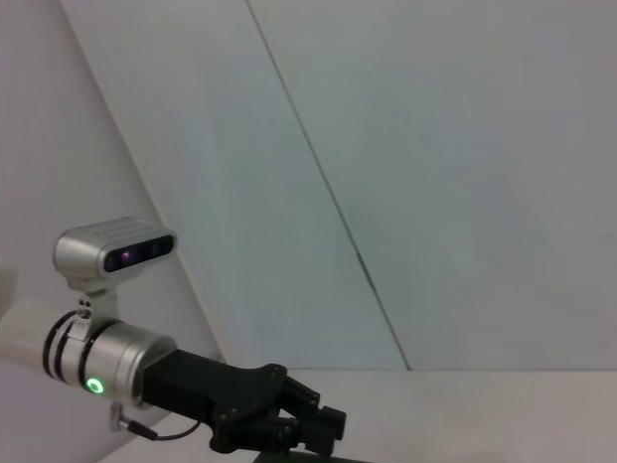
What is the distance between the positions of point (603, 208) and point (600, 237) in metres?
0.025

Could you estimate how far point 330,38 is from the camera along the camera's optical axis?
1.900ft

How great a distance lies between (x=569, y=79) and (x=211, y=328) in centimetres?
68.0

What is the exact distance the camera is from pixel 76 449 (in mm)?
861

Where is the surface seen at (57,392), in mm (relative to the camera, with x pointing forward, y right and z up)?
(861, -353, -227)

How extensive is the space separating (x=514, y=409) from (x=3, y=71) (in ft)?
2.508

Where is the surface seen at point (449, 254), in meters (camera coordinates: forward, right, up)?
(0.577, 0.136, -0.022)

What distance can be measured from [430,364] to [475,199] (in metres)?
0.210

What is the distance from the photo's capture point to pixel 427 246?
59.2cm

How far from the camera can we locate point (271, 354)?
0.869m

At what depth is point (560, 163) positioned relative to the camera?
47.3 centimetres

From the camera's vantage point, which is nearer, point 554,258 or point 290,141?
point 554,258

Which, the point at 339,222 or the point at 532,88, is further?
the point at 339,222

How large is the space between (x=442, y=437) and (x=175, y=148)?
1.728 ft

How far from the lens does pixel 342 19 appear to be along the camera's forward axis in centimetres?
56.2

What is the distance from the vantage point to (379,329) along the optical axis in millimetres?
691

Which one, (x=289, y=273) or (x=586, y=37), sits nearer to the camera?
(x=586, y=37)

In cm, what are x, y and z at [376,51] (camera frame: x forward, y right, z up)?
(55.0, 6.2, 16.5)

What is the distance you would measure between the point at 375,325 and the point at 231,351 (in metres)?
0.329

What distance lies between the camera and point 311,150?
0.654 m

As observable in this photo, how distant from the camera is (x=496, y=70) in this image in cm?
47.9
